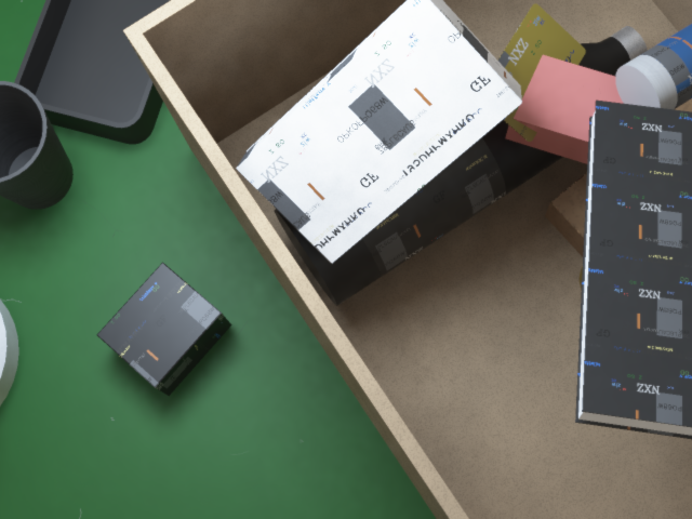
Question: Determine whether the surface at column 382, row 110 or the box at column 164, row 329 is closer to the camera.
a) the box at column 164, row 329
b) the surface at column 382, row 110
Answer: b

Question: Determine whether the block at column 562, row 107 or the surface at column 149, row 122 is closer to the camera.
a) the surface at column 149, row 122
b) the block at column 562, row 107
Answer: b

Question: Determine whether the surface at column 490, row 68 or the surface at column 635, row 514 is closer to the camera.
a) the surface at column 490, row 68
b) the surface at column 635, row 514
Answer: a

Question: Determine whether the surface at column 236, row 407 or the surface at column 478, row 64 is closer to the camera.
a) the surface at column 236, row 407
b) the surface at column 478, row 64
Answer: b

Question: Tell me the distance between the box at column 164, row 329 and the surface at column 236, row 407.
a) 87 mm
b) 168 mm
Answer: a

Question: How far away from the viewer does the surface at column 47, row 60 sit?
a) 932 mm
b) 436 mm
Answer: a

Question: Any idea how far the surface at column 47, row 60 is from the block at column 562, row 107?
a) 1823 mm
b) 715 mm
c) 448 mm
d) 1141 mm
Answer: c

